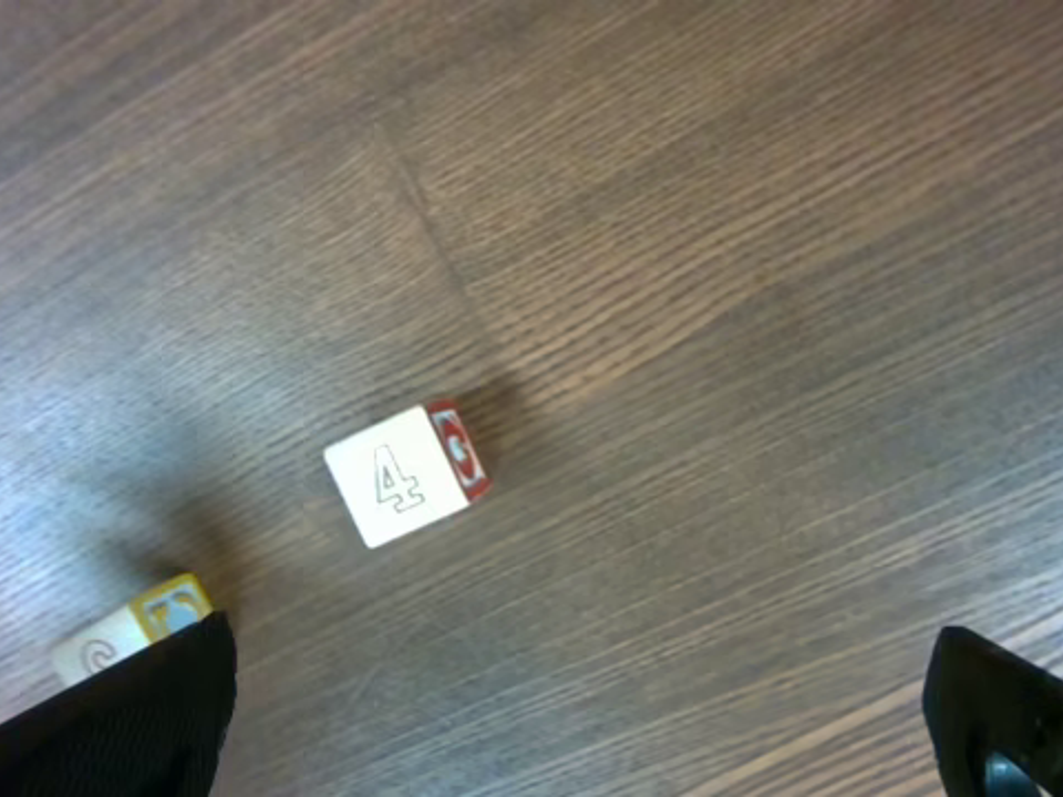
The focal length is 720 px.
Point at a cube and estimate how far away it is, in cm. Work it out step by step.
Location: (406, 468)
Opposite edges: (346, 500), (471, 442)
Size in pixels = √((471 − 346)² + (500 − 442)²) = 138 px
Actual size ≈ 3.7 cm
Distance = focal length × actual size / size in pixels = 720 × 3.7 / 138 = 19.3 cm
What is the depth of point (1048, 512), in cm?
20.2
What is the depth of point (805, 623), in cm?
21.0
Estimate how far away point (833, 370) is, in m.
0.205
